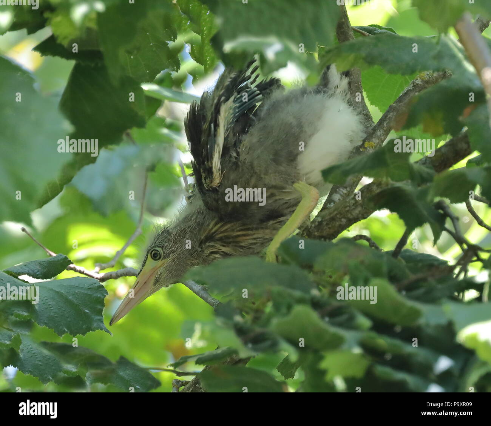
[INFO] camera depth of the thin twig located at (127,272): 70.9 cm
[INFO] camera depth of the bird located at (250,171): 67.4 cm
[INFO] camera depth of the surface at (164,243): 77.3 cm
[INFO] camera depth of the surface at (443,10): 37.8 cm
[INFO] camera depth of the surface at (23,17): 42.8 cm
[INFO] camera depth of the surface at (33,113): 37.5 cm
